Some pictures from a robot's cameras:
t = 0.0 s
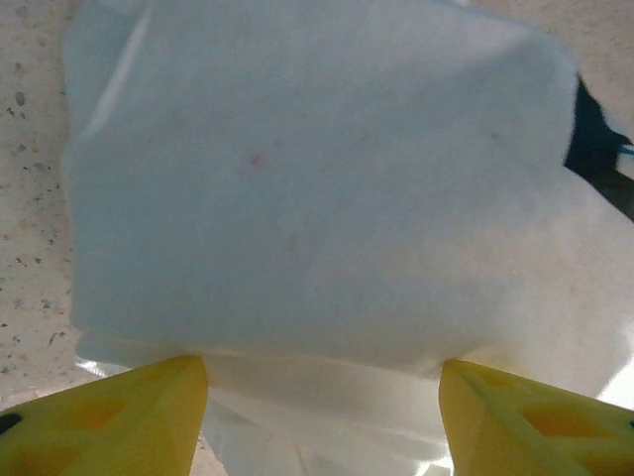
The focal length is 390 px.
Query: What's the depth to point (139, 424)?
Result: Its depth is about 6cm.
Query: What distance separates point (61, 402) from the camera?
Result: Around 7cm.
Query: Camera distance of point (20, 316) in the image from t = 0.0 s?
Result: Roughly 17cm from the viewpoint.
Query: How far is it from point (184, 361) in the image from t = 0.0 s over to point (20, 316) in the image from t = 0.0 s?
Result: Somewhere around 13cm.
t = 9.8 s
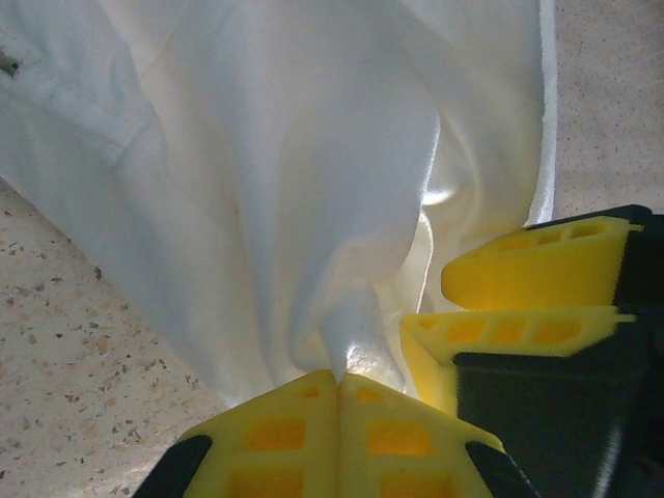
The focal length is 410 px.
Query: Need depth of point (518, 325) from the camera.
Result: I'd say 10cm.
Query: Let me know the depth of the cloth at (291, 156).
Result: Approximately 16cm.
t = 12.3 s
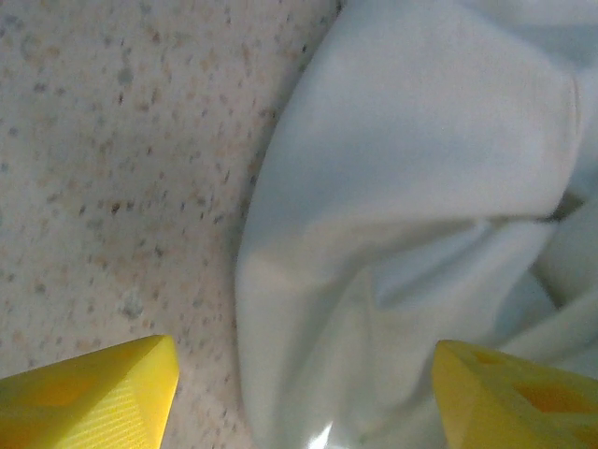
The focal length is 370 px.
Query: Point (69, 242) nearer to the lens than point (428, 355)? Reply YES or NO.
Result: YES
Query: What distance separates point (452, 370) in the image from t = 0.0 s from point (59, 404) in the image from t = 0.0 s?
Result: About 8cm.
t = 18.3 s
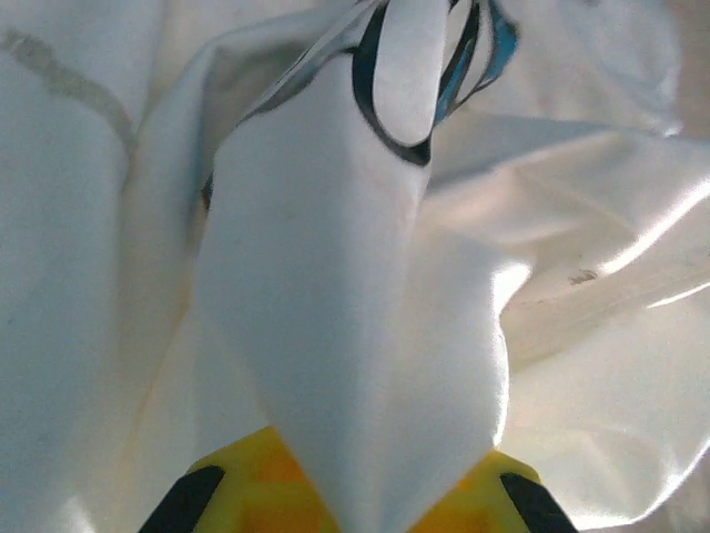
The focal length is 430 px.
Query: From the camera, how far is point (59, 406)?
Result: I'd estimate 12cm.
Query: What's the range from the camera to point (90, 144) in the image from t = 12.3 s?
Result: Roughly 11cm.
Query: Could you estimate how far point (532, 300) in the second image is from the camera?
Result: That's 14cm.
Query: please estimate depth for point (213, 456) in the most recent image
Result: Estimated at 7cm.
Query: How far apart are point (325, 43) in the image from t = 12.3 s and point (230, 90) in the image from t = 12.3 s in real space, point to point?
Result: Straight line: 4cm.
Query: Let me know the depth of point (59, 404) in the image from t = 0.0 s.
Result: That's 7cm.
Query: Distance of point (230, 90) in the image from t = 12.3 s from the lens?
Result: I'd say 12cm.
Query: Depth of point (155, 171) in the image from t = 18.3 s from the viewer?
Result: Roughly 15cm.
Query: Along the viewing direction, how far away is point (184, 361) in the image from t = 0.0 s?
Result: I'd estimate 9cm.
